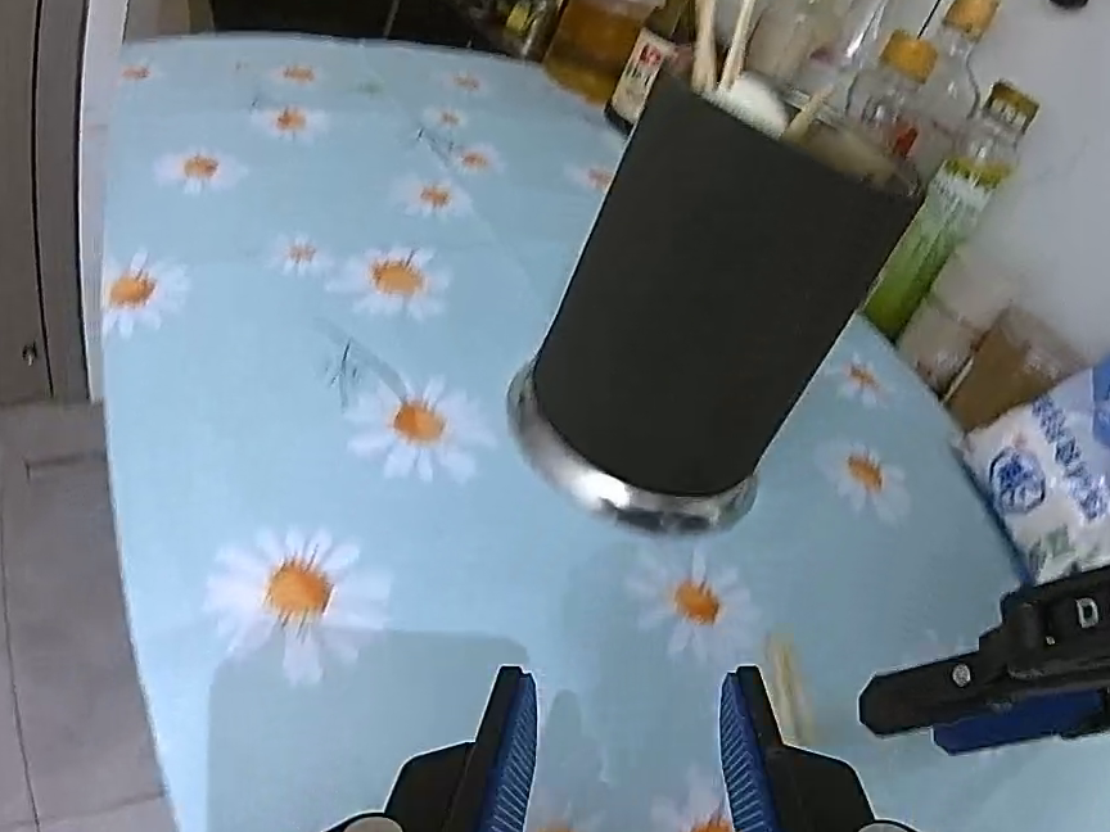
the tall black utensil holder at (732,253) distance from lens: 24.9 cm
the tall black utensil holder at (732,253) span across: 9.9 cm
